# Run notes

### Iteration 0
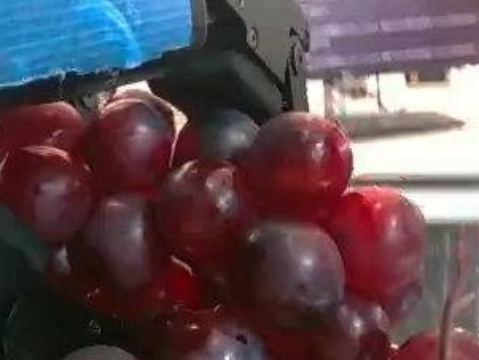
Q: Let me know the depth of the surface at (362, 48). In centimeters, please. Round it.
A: Approx. 130 centimeters.

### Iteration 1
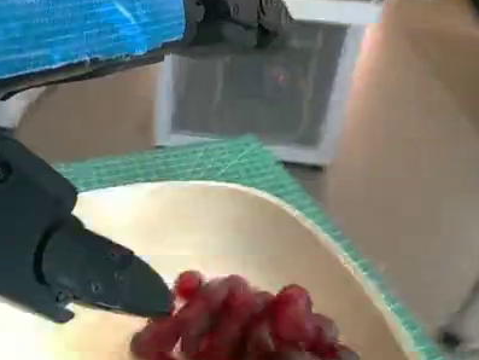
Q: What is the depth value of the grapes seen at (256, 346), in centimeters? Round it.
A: Approx. 26 centimeters.
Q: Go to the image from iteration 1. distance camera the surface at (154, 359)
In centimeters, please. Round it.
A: Approx. 27 centimeters.
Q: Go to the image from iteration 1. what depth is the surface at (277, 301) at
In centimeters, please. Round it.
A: Approx. 26 centimeters.
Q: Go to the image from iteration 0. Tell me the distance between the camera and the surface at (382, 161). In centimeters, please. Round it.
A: Approx. 117 centimeters.
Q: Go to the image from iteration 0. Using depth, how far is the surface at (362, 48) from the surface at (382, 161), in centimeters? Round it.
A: Approx. 27 centimeters.
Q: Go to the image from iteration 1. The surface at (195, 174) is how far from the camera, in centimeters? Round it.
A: Approx. 44 centimeters.
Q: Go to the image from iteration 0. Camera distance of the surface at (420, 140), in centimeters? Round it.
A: Approx. 127 centimeters.
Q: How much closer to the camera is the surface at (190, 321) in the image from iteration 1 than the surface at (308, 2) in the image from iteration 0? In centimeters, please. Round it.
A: 100 centimeters.
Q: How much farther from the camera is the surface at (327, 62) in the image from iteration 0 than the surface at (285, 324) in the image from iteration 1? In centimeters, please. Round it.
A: 106 centimeters.
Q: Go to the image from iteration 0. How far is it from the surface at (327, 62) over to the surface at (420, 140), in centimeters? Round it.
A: Approx. 25 centimeters.
